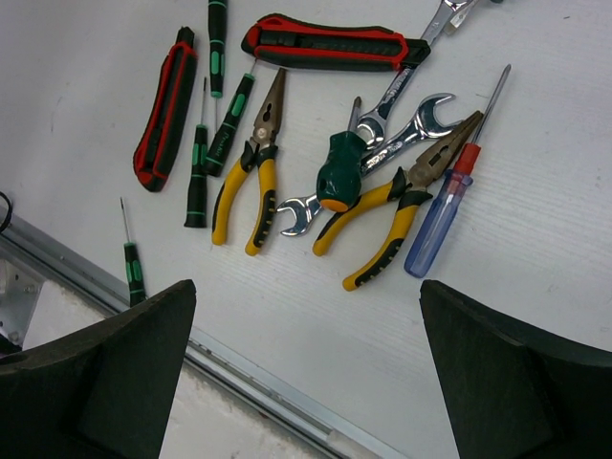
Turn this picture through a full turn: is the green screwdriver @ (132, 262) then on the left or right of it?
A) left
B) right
A
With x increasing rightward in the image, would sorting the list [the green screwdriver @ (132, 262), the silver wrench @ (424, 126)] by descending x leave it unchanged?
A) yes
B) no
B
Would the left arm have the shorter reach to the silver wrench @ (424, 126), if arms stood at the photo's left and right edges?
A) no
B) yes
A
